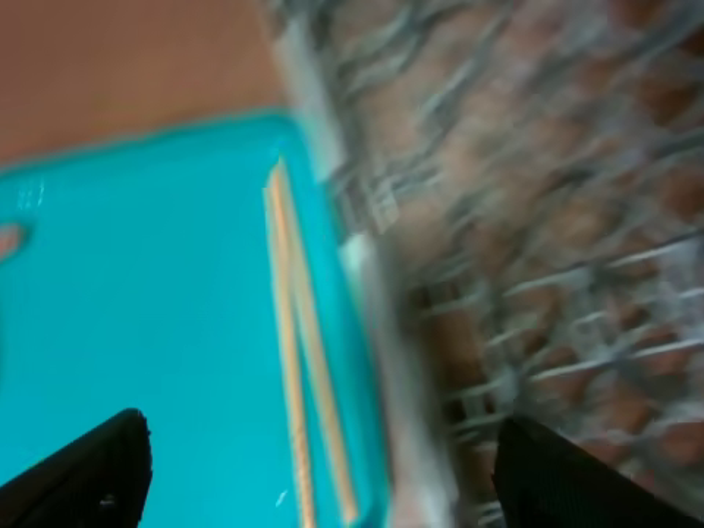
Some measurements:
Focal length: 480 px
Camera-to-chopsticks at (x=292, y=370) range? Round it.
Around 12 inches.

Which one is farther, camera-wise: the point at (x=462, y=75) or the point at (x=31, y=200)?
The point at (x=31, y=200).

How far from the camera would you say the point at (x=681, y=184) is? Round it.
Around 10 inches.

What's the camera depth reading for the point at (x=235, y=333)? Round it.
Around 13 inches.

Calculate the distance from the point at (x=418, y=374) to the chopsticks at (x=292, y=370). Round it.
Around 3 inches.

